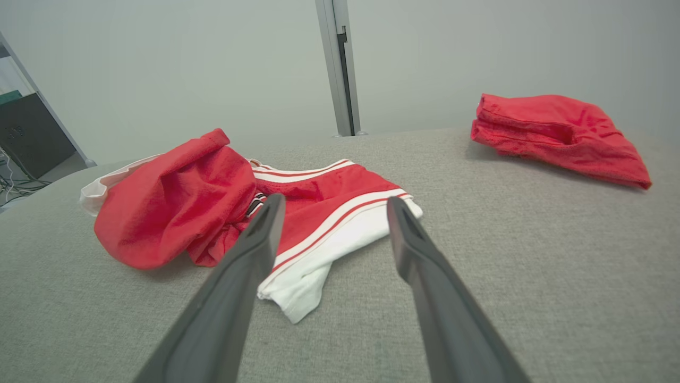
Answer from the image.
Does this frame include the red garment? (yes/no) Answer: yes
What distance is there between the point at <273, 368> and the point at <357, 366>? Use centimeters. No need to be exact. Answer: 5
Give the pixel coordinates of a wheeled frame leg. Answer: no wheeled frame leg visible
